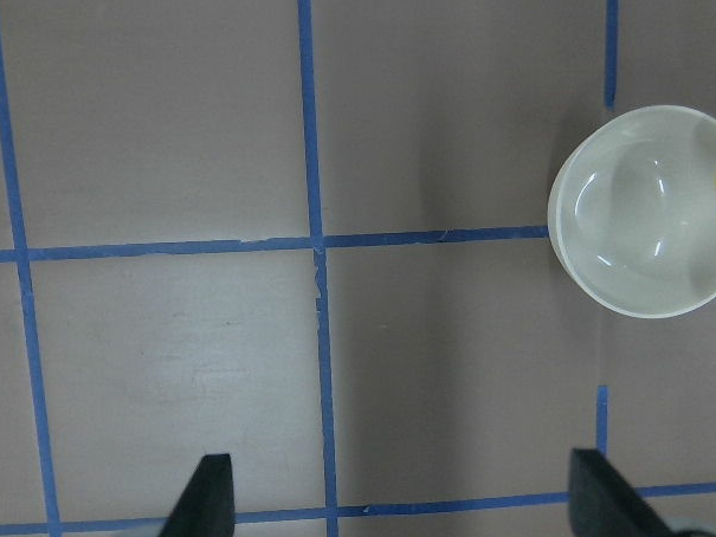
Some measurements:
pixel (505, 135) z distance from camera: 450 millimeters
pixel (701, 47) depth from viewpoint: 447 millimeters
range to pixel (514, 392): 480 millimeters
